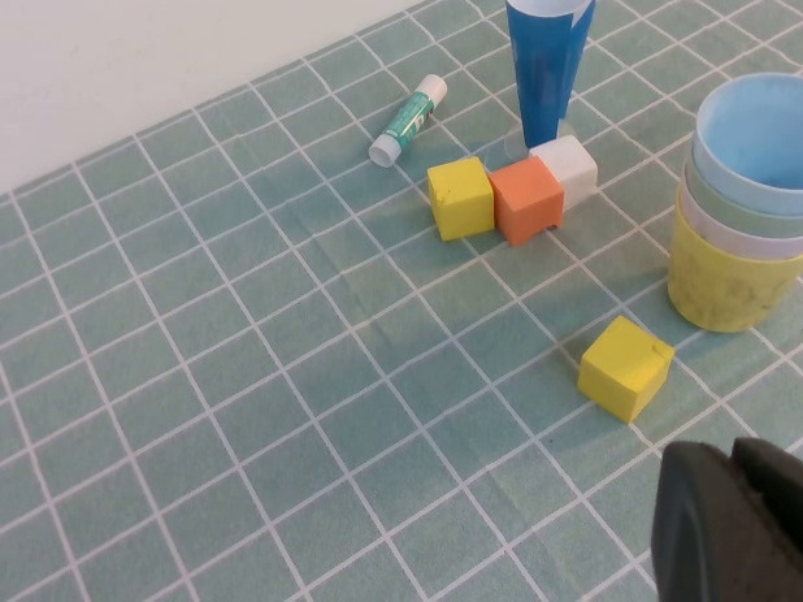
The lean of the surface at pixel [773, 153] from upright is 7°.
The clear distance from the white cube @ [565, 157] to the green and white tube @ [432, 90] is 4 inches.
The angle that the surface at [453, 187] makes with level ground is 2°.
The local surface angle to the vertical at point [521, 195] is 87°.
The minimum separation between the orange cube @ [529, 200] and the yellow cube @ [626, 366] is 4 inches.
